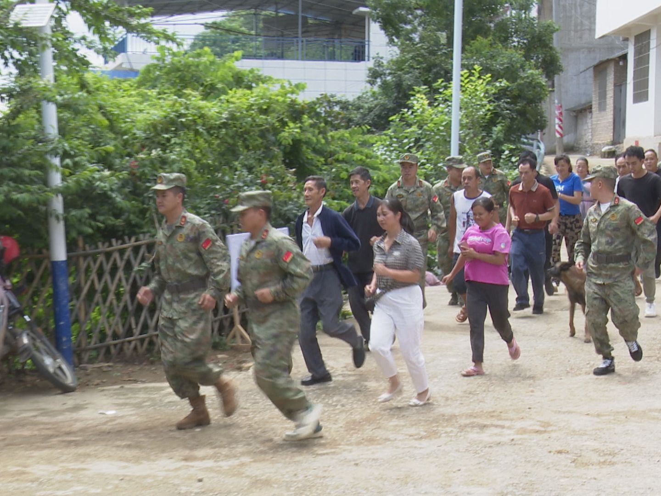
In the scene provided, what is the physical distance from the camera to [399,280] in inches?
252

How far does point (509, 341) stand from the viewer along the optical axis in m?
7.77

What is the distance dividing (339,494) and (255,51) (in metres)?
25.4

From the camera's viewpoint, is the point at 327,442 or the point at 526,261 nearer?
the point at 327,442

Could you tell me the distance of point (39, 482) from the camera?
16.5 feet

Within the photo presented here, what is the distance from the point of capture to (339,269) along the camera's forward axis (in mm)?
7305

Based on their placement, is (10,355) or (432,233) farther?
(432,233)

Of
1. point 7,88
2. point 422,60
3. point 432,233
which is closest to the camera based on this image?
point 7,88

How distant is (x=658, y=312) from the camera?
399 inches

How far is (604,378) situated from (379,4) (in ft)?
67.3

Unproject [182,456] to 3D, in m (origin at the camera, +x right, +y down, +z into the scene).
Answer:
(-0.91, 1.28, 5.54)

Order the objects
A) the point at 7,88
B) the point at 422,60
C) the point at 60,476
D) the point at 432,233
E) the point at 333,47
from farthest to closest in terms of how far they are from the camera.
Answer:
1. the point at 333,47
2. the point at 422,60
3. the point at 432,233
4. the point at 7,88
5. the point at 60,476

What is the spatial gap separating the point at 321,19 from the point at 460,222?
23.7m

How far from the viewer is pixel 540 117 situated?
24.7 m

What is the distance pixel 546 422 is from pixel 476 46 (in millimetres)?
19606

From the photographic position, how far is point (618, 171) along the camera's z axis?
10898 mm

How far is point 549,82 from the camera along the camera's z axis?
33812 millimetres

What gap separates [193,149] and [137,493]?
5.67 meters

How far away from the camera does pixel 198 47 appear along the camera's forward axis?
87.1 ft

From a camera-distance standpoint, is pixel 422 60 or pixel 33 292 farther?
pixel 422 60

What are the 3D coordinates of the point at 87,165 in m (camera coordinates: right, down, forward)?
(-2.11, -0.72, 7.87)

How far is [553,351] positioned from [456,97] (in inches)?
338

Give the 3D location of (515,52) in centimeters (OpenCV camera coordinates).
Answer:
(517, -547, 2531)
